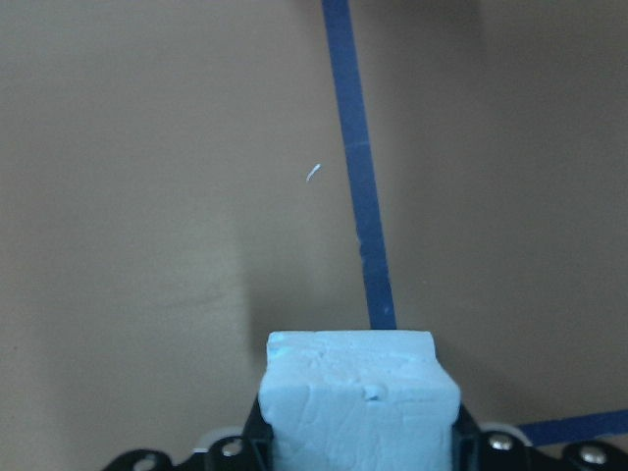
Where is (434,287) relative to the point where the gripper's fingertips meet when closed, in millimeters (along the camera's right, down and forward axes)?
(33, -38, 16)

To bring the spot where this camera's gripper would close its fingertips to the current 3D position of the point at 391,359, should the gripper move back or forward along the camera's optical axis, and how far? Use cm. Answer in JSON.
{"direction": "back", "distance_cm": 2.6}

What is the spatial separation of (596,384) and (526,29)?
0.455 ft

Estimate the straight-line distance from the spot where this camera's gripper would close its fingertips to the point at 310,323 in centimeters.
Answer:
3.4

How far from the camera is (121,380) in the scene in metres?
0.182

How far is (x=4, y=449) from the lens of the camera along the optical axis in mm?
186

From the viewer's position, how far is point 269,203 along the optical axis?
0.578ft

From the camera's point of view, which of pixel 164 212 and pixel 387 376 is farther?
pixel 164 212

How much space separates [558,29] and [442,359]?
13.2 centimetres

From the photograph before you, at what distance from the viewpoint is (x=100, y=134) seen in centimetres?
17.6

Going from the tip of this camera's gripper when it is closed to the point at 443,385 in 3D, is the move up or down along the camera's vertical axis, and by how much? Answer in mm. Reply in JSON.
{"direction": "up", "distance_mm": 20}

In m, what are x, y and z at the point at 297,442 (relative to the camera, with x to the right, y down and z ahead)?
(-0.005, 0.052, 0.115)

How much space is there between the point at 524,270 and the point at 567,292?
0.019 meters

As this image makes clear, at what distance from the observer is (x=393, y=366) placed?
12.9 cm

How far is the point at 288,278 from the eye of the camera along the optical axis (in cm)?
17.8

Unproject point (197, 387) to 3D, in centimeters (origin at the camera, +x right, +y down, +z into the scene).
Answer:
(-4.7, 6.0, 18.2)

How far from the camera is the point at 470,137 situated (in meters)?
0.173

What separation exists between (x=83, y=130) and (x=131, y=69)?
3.0cm

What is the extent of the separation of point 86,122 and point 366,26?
0.370ft

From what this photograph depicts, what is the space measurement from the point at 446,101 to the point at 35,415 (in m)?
0.205

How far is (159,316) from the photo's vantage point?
180 mm

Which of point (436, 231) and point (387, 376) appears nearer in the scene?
point (387, 376)

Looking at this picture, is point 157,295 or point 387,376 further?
point 157,295

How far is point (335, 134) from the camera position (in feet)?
0.570

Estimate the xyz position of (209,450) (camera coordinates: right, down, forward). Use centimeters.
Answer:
(-2.6, 5.1, 10.9)
